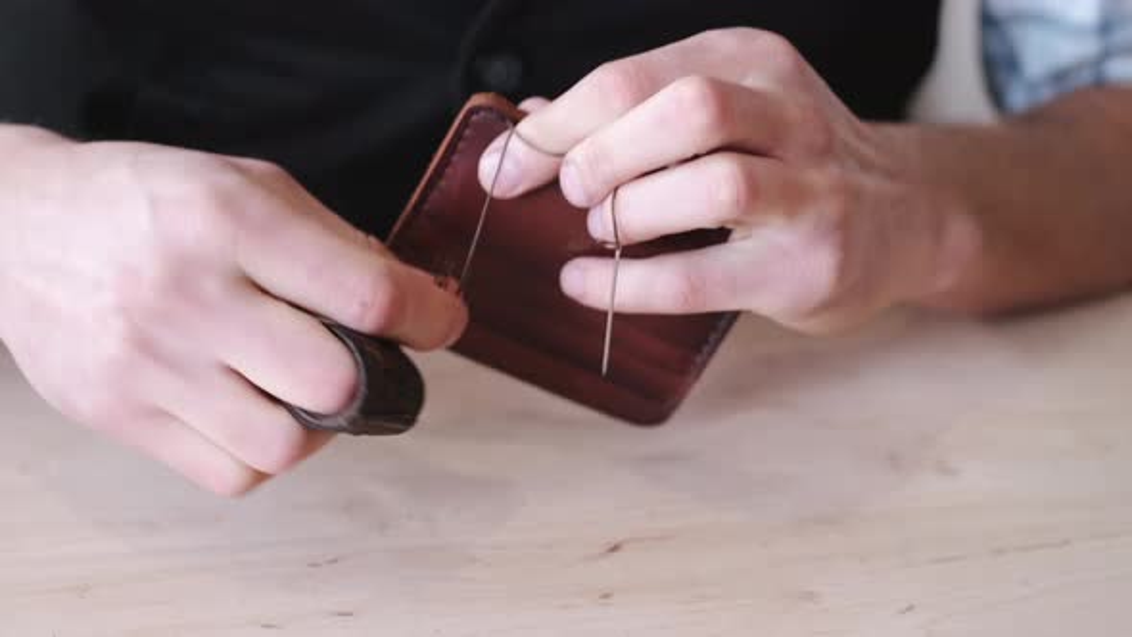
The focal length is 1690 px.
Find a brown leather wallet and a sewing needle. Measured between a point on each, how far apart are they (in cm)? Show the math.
Brown leather wallet: pixel (534, 294), depth ≈ 43.9 cm
Sewing needle: pixel (613, 288), depth ≈ 42.4 cm
Difference across the image ≈ 2.0 cm
Depth difference = 43.9 − 42.4 = 1.5 cm
Distance = √(difference across the image² + depth difference²) = √(2.0² + 1.5²) = 2.5 cm
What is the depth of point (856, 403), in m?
0.480
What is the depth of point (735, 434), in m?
0.465
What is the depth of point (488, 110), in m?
0.411
